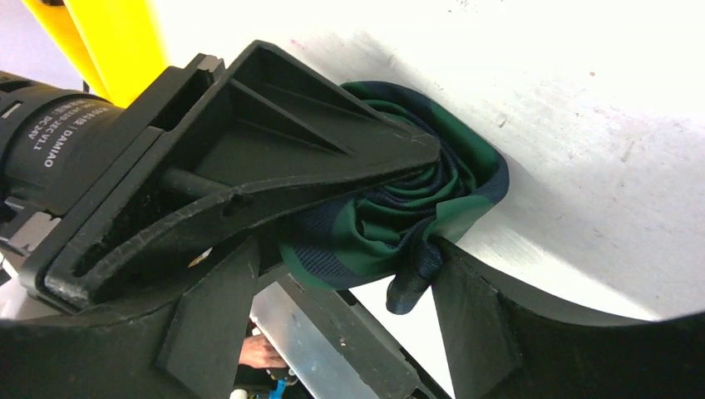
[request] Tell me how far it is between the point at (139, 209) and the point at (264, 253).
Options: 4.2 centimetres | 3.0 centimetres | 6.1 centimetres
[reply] 6.1 centimetres
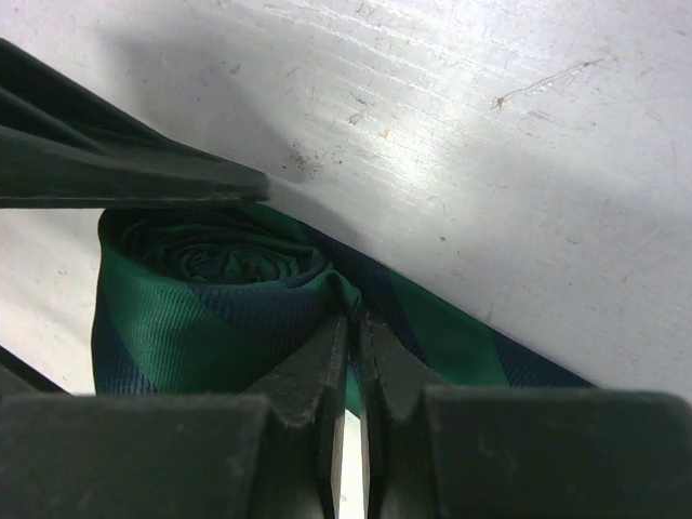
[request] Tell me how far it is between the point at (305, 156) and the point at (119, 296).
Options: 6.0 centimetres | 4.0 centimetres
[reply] 6.0 centimetres
